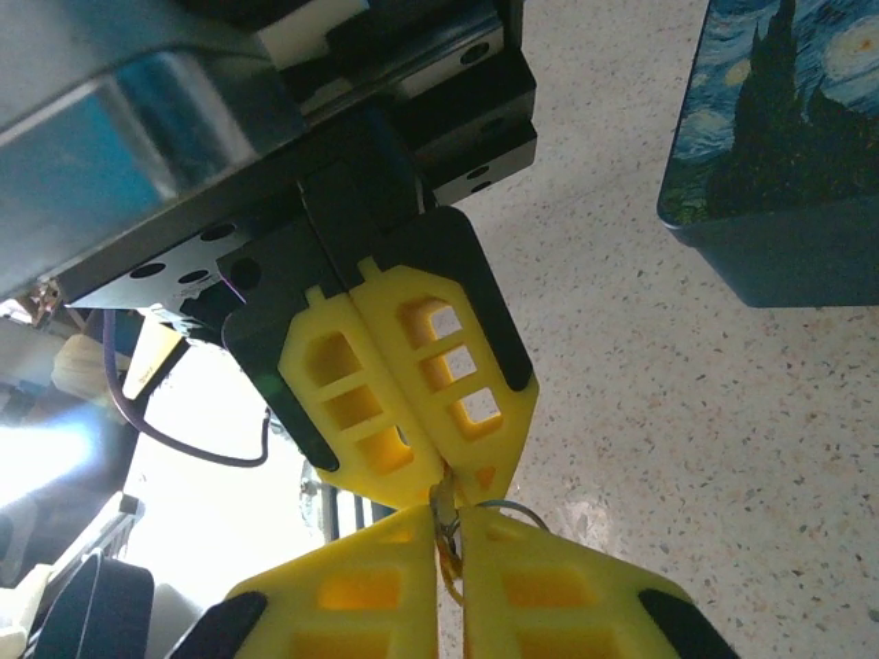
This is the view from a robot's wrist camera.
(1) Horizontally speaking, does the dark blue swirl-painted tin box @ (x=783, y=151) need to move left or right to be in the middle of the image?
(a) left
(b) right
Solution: a
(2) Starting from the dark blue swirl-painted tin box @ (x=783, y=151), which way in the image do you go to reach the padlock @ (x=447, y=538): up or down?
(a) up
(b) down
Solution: b
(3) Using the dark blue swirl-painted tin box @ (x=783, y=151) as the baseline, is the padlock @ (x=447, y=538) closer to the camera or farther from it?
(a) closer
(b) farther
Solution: a
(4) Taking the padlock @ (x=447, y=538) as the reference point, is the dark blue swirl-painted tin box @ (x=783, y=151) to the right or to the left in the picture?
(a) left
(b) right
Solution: b
